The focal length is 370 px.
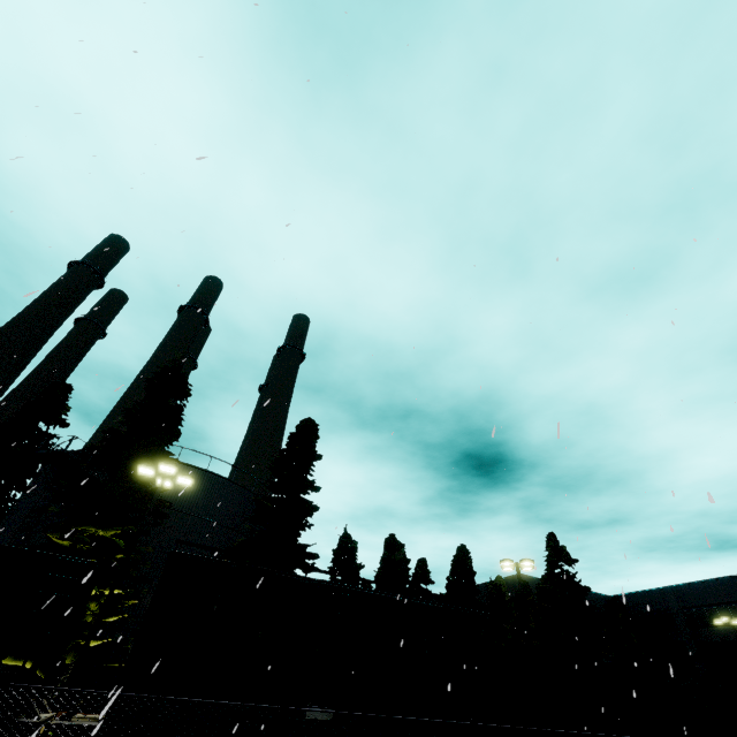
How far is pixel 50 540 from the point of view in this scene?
1662 centimetres

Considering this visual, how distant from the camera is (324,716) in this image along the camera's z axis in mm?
23281

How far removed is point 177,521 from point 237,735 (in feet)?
57.2

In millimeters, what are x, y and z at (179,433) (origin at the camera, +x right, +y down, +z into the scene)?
(-11422, 3923, 22219)

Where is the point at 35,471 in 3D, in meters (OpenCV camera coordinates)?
(-22.69, 7.01, 25.08)

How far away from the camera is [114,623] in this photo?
18.6 m

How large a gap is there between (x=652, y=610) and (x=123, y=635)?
186 ft

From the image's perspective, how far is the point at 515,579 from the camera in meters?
45.3

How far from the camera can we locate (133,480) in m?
21.0

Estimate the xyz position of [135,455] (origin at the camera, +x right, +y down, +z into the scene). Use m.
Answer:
(-13.77, 5.14, 21.77)

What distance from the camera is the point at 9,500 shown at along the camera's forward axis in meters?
23.9

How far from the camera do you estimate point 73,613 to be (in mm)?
9383

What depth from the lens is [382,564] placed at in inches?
1654

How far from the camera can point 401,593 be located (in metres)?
39.0
